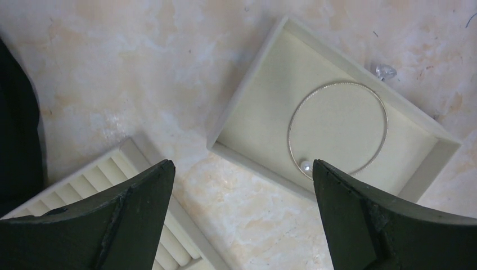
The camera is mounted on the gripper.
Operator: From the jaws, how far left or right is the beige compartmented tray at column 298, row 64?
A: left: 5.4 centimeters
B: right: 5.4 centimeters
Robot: B
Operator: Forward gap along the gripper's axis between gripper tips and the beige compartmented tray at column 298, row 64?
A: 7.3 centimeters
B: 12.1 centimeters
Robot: B
